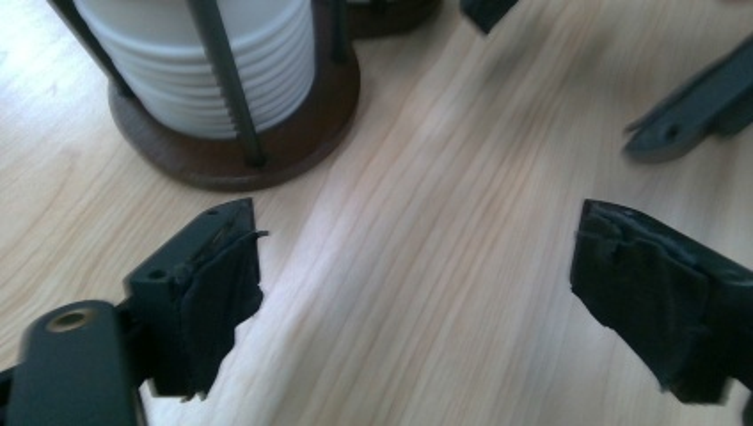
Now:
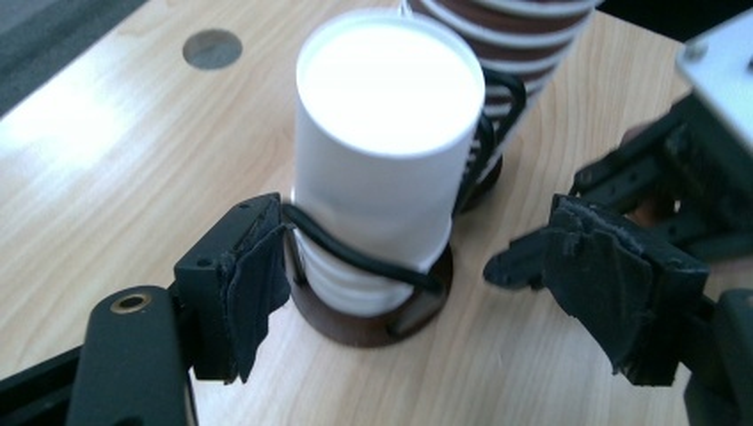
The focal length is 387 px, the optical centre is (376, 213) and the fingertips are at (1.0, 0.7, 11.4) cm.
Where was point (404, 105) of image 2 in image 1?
out of view
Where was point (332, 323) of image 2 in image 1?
[164, 150]
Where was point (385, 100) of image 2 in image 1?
out of view
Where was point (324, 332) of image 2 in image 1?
[155, 162]
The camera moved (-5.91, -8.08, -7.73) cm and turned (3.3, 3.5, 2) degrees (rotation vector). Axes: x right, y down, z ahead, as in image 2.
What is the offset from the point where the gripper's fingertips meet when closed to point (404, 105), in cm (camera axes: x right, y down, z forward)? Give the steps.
In image 1: out of view, so can't triangulate
Depth by eye ≈ 12.5 cm
Right of the camera = (x - centre x) × depth / focal length = (404 - 376) × 12.5 / 387 = 0.9 cm
Down from the camera = (y - centre y) × depth / focal length = (105 - 213) × 12.5 / 387 = -3.5 cm
Offset = (right, down, depth) - fingertips = (0.9, -3.5, 12.5) - (1.0, 0.7, 11.4) = (-0.1, -4.2, 1.1) cm
Between the fingers? no
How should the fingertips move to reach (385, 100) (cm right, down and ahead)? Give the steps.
In image 1: out of view, so can't triangulate
Depth by eye ≈ 12.5 cm
Right of the camera = (x - centre x) × depth / focal length = (385 - 376) × 12.5 / 387 = 0.3 cm
Down from the camera = (y - centre y) × depth / focal length = (100 - 213) × 12.5 / 387 = -3.6 cm
Offset = (right, down, depth) - fingertips = (0.3, -3.6, 12.5) - (1.0, 0.7, 11.4) = (-0.7, -4.3, 1.1) cm
Between the fingers? no
